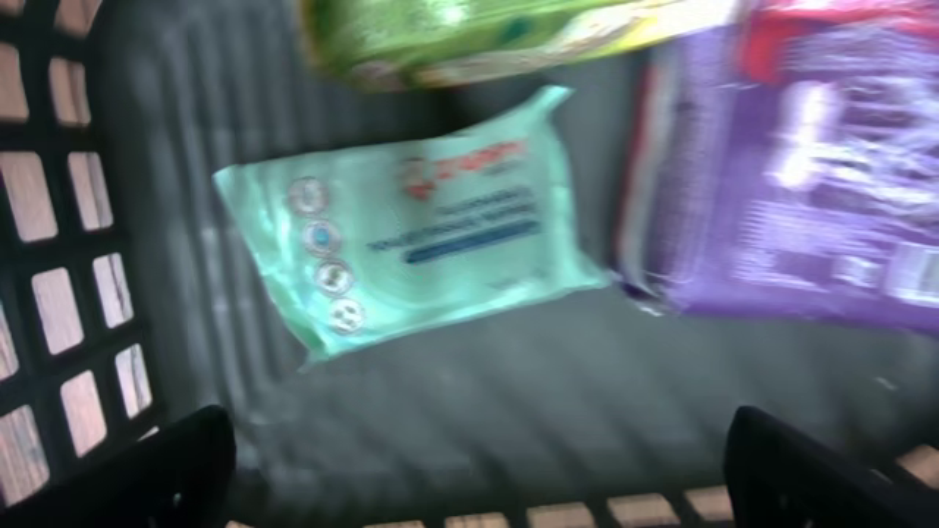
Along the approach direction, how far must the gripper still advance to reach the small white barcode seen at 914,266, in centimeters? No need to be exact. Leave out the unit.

6

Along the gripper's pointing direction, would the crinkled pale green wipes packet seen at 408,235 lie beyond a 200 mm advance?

nope

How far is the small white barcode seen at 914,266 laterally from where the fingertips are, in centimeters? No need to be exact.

14 right

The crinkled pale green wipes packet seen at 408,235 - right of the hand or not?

nope

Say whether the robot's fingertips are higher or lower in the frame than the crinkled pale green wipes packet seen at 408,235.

lower

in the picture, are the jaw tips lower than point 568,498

nope

